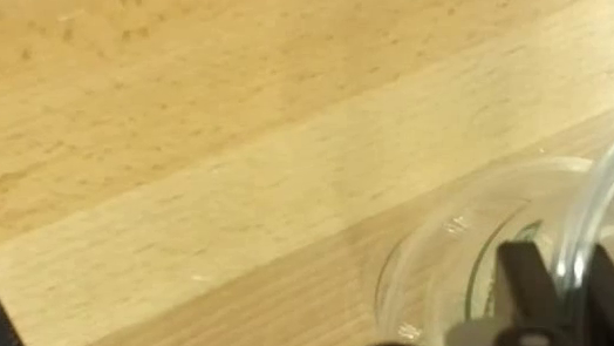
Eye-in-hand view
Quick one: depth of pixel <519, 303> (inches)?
5.4 in.
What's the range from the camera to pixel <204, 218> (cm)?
30.8 cm.
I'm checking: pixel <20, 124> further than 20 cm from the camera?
Yes.
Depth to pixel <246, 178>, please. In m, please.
0.310 m.
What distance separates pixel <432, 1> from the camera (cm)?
32.1 cm.
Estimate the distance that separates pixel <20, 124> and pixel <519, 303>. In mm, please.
209 mm.
